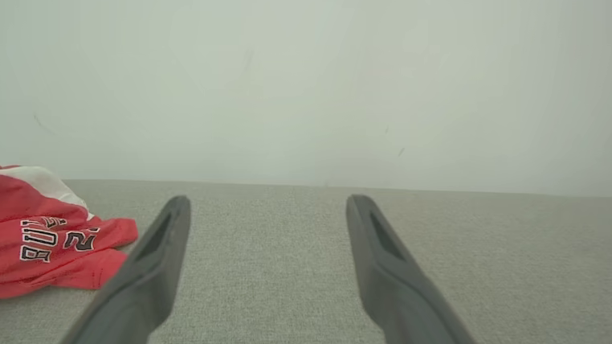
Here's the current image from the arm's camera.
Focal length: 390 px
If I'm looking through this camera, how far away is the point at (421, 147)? approx. 68.6 cm
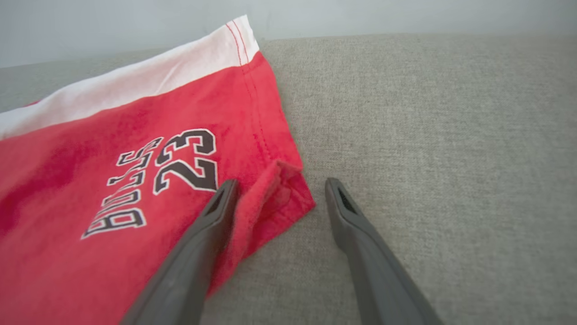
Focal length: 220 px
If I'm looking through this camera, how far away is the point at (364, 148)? approx. 10.4 cm
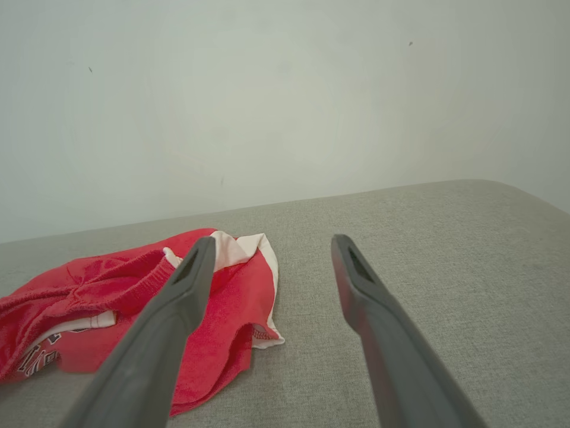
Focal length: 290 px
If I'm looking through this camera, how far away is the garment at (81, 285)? approx. 24.4 cm
